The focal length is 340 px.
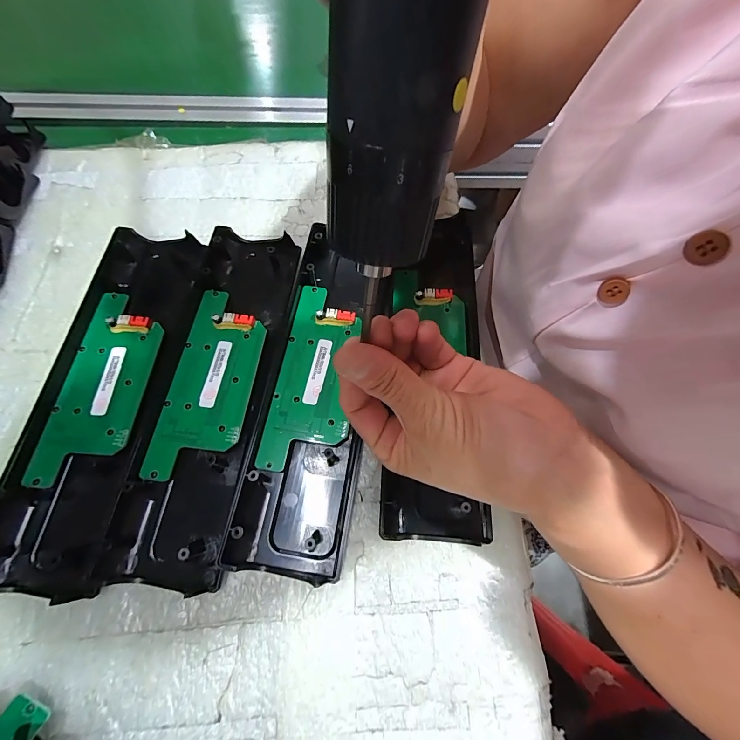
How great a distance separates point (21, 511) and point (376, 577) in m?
0.217

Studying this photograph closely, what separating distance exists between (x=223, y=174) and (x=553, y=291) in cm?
30.9

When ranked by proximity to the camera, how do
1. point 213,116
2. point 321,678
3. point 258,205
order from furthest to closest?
point 213,116
point 258,205
point 321,678

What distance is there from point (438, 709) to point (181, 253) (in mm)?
352

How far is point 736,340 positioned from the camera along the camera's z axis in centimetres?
11.6

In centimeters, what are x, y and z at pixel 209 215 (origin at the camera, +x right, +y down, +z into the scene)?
(-14.1, -13.6, 29.8)

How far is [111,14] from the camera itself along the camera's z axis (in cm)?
90.3

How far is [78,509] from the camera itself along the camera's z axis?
20.5 centimetres

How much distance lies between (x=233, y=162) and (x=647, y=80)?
1.037 ft

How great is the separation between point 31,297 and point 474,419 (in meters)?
0.342

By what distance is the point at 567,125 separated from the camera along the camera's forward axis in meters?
0.156

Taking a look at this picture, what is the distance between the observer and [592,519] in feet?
0.466

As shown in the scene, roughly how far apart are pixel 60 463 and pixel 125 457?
0.040 metres

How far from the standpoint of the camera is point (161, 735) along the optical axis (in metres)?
0.174

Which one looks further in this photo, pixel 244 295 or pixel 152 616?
pixel 244 295

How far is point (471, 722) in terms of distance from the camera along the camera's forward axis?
0.587 feet

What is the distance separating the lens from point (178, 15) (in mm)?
961

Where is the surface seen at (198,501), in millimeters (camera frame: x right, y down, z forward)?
(-108, 83, 214)

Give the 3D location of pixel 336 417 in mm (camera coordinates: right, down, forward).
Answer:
(-23, 32, 228)

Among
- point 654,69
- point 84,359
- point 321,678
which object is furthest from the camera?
point 84,359

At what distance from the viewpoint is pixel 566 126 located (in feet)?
0.513

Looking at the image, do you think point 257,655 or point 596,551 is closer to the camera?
point 596,551

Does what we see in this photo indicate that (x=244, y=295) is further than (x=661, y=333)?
Yes
